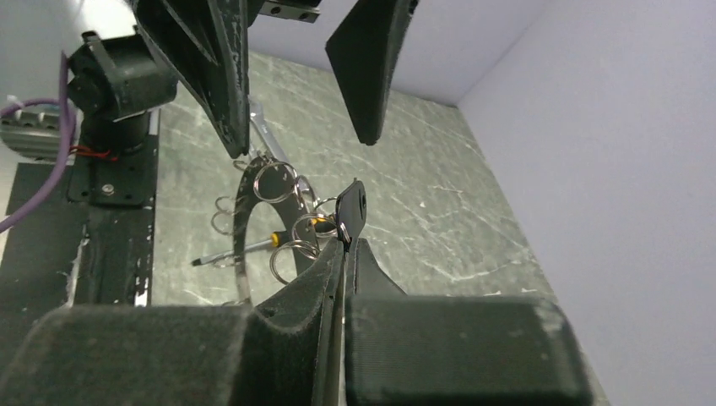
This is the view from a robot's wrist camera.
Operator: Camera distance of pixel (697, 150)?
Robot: 55.9 centimeters
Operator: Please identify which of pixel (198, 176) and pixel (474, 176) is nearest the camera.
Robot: pixel (198, 176)
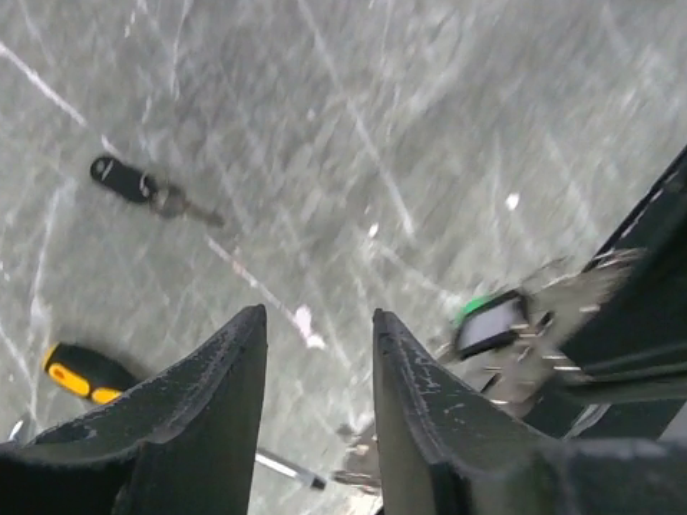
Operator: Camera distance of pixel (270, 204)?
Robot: 43.9 centimeters
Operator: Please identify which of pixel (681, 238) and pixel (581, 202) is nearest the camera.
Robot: pixel (681, 238)
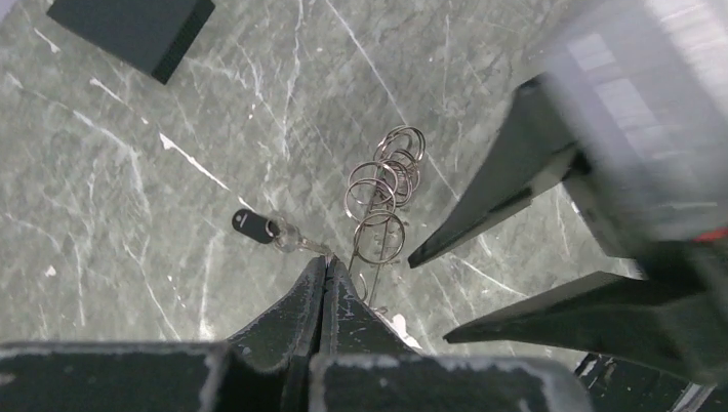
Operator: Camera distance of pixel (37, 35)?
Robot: 49.4 centimeters
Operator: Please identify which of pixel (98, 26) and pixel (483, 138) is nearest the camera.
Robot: pixel (483, 138)
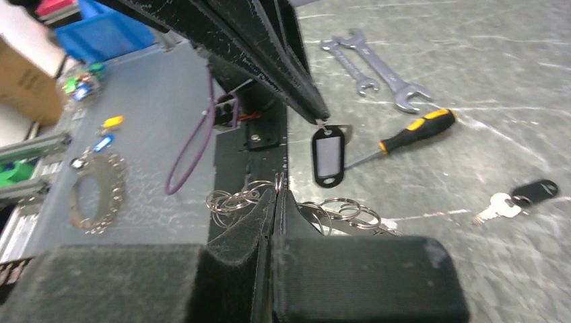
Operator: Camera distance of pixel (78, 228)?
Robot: 50.3 centimeters
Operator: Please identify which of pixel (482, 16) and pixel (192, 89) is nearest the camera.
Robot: pixel (482, 16)
